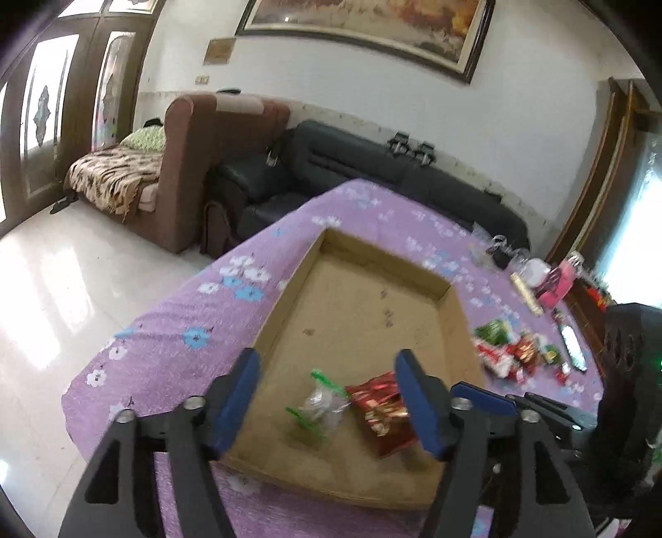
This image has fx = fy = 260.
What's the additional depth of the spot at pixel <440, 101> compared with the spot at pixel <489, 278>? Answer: 75.3 cm
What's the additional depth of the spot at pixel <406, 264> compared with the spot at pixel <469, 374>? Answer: 11.9 cm
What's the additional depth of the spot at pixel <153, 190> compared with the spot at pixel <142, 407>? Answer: 96.3 cm
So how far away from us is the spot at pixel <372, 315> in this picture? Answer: 28.2 cm
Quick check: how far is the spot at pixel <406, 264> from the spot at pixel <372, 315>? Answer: 10.6 cm
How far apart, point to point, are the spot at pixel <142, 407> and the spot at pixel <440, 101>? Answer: 197.1 cm
